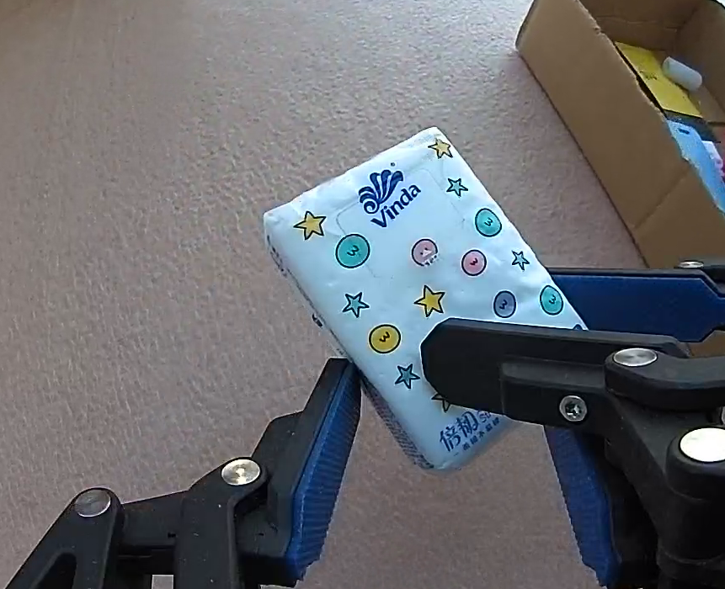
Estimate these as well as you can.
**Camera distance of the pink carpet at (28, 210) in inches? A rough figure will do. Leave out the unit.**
9

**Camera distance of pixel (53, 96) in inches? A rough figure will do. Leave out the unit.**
10

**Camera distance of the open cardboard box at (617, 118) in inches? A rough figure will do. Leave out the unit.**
9

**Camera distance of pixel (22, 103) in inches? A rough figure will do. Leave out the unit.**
10

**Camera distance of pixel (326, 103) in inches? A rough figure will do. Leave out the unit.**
10

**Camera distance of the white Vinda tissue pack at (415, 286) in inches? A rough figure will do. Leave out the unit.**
5

